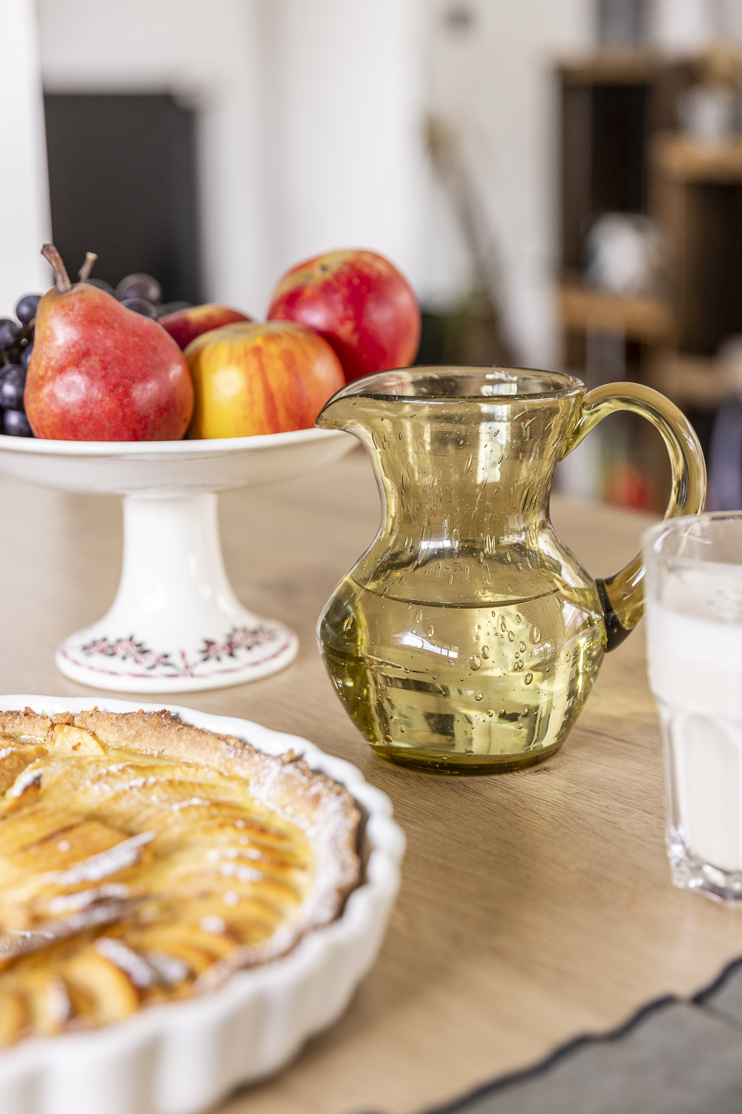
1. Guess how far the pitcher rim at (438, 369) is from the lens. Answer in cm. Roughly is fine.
82 centimeters.
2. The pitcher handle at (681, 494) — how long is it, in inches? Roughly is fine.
5 inches.
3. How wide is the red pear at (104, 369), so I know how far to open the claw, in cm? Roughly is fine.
8 centimeters.
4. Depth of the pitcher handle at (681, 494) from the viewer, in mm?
787 millimeters.
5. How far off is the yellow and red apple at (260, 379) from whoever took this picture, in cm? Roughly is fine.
84 centimeters.
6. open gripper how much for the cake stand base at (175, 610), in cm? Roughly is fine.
11 centimeters.
